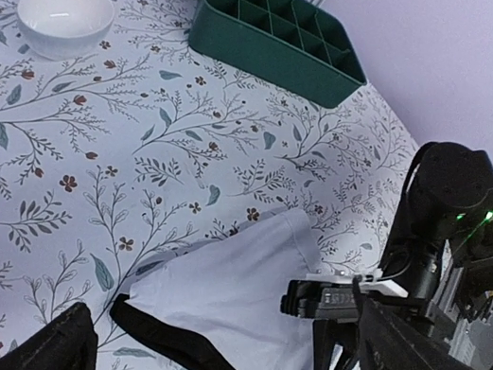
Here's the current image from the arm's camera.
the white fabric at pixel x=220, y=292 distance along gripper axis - 143 mm
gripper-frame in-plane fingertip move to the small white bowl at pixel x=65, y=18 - Left by 206 mm, then up by 101 mm
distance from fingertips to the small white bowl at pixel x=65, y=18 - 402 mm
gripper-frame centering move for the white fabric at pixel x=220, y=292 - Left by 7 mm, then down by 148 mm
